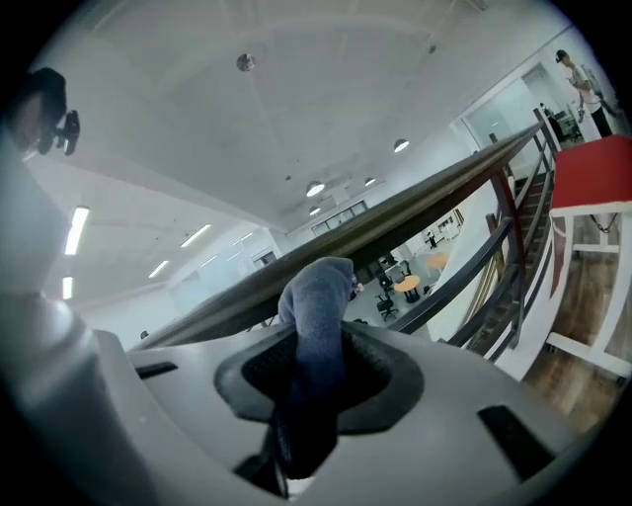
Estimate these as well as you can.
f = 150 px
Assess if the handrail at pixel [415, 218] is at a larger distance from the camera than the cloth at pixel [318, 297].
yes

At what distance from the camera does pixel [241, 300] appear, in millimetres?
251 mm

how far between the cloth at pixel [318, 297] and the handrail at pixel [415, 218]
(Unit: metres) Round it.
0.27 m

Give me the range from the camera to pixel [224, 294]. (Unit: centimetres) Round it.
27 cm

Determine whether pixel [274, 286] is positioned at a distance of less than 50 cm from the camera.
yes

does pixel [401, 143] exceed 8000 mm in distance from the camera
no

